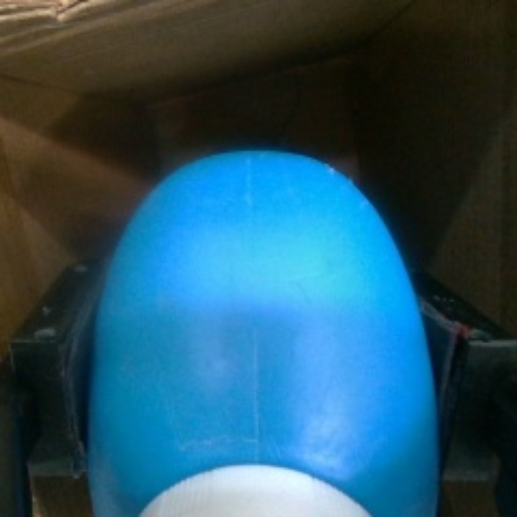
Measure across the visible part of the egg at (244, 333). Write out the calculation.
Physical size ≈ 5.2 cm
Edges: (95, 333), (425, 333)
Size in pixels = 425 - 95 = 330 px
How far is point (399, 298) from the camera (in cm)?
7.4
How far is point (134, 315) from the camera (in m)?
0.073
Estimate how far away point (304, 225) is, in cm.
7.5
